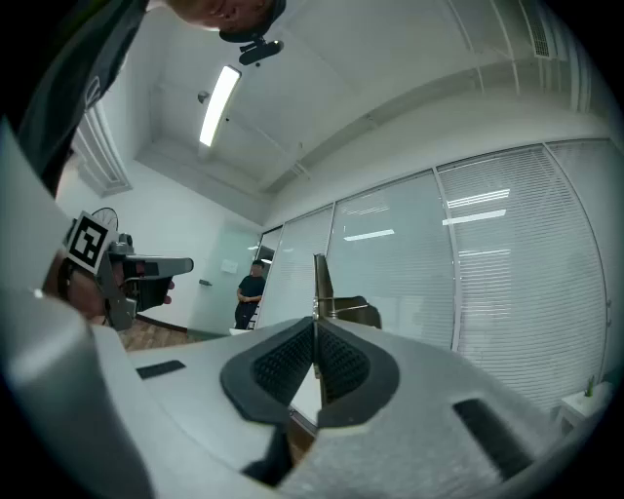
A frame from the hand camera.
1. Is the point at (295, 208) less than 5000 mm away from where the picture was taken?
yes
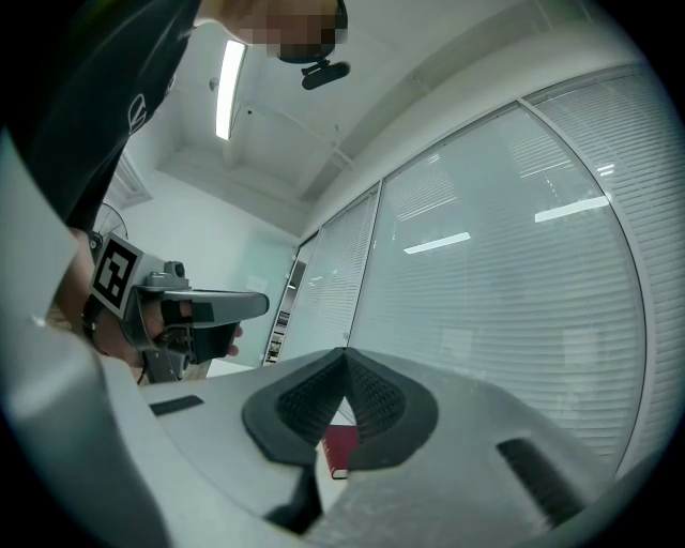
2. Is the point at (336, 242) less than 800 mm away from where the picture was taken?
no
